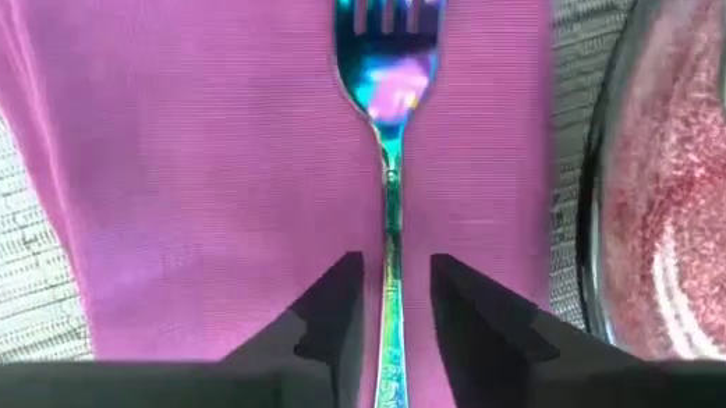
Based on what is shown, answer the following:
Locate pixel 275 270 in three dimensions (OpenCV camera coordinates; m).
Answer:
(-0.022, 0.017, 0.113)

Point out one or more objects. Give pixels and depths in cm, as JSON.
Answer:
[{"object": "iridescent fork", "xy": [392, 75], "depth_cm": 10.3}, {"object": "magenta napkin", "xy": [205, 152], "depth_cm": 10.6}]

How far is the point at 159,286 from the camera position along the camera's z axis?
112mm

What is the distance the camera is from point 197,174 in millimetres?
107

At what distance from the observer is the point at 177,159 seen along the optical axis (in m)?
0.105

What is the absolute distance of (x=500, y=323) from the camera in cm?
7.0

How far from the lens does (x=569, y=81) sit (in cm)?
11.1

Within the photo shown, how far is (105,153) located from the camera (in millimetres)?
103

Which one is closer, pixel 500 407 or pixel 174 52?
pixel 500 407

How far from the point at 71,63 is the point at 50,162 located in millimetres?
24

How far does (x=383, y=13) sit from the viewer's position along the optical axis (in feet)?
0.328

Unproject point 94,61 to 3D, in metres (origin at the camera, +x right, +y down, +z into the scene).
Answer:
(-0.059, -0.031, 0.098)

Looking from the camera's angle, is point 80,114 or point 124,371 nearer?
point 124,371

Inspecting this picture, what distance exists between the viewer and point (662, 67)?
11.2 centimetres

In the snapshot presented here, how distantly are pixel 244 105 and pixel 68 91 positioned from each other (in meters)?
0.038

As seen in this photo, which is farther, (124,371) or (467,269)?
(467,269)

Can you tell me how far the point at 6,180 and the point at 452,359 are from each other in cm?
10.8

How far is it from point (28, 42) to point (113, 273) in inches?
2.15
